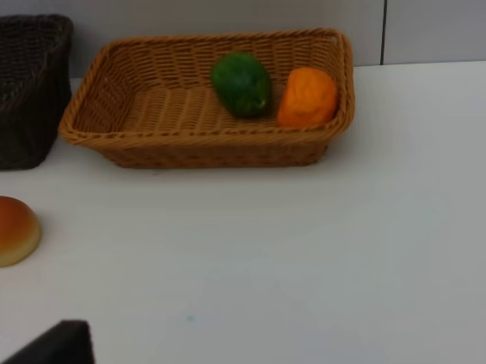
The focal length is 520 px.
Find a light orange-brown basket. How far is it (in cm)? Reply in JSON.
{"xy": [146, 107], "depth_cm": 64.4}
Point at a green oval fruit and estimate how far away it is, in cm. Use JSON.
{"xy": [242, 81], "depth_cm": 56.1}
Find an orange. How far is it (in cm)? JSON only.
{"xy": [310, 96], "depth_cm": 50.8}
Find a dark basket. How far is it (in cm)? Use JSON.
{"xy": [35, 42], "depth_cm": 65.0}
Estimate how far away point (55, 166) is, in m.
0.59
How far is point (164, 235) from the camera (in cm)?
50.7
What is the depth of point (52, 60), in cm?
57.0
